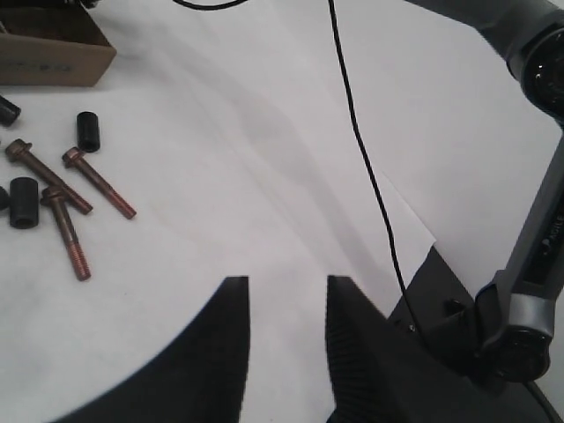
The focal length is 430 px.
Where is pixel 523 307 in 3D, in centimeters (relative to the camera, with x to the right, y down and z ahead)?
(21.8, 10.4, 39.8)

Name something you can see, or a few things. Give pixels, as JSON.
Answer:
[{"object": "black cable", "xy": [361, 150]}]

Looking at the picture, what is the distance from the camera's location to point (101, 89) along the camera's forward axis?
438 mm

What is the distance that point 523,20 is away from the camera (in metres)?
0.352

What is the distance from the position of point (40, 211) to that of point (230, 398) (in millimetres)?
294

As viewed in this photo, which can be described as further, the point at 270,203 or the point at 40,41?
the point at 270,203

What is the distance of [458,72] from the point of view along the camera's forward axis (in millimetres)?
709

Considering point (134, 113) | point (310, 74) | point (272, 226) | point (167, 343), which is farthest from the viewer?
point (310, 74)

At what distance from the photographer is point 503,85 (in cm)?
67.9

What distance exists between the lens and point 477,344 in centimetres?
43.0

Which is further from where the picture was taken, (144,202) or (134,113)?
(134,113)

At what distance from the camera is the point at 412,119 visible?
2.508 ft

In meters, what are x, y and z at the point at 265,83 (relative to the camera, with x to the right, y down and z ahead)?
(-0.028, -0.176, 0.699)

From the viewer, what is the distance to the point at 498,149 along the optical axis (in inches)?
27.77

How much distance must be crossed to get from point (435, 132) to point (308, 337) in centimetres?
45.8

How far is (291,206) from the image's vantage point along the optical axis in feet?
1.828

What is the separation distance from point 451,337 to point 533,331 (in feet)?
0.298

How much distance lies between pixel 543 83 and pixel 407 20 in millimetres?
438
